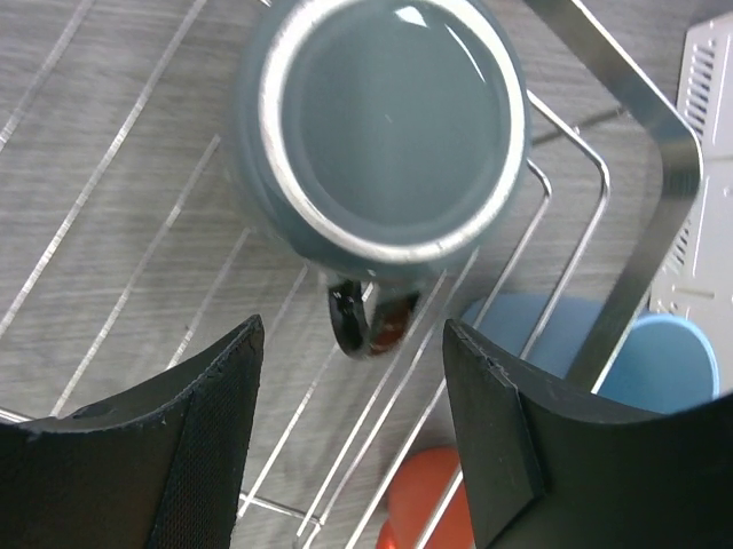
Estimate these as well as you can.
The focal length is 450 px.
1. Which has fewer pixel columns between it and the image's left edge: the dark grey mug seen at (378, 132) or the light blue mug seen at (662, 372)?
the dark grey mug
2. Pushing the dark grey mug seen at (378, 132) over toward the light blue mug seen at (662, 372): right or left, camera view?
right
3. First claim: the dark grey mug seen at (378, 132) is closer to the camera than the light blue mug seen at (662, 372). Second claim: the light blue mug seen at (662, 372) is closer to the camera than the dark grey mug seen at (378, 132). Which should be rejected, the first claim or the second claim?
the second claim
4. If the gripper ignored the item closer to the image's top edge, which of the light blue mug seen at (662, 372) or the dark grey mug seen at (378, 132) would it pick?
the light blue mug
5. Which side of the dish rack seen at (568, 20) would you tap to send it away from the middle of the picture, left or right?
left
